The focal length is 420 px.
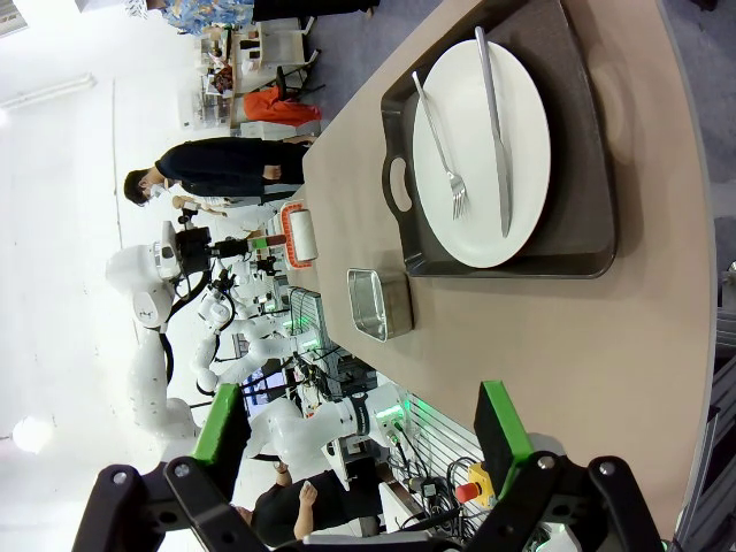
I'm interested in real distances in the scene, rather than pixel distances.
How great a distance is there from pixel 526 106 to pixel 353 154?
21.92 inches

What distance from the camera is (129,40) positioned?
12.992ft

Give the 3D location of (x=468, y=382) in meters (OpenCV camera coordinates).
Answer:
(0.143, 0.143, 0.578)

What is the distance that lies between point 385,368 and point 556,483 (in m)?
0.82

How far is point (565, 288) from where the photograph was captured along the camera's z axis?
38.0 centimetres

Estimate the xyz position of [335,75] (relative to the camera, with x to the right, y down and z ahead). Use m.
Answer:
(-0.297, -1.812, 3.328)

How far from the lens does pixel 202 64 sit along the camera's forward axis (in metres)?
4.38

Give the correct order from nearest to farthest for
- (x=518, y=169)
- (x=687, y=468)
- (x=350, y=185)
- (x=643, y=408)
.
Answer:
(x=687, y=468)
(x=643, y=408)
(x=518, y=169)
(x=350, y=185)

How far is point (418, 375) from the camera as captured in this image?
2.418 ft

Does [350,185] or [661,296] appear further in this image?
[350,185]

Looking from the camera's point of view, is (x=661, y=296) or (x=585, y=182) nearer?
(x=661, y=296)

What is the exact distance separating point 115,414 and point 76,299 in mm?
1415

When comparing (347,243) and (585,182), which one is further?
(347,243)

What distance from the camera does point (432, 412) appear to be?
3.397 ft

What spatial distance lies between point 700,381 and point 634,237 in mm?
130

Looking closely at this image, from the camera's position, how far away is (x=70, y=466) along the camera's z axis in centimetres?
371.5

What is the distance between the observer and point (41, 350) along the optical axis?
3.77 meters

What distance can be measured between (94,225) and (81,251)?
0.34 m

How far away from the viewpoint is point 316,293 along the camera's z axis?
2394mm

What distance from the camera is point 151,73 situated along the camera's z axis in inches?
170.11

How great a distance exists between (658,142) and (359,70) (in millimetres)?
3018

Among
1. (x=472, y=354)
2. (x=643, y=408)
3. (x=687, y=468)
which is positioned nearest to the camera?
(x=687, y=468)

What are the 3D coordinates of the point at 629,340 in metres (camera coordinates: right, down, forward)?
(0.227, 0.051, 0.312)
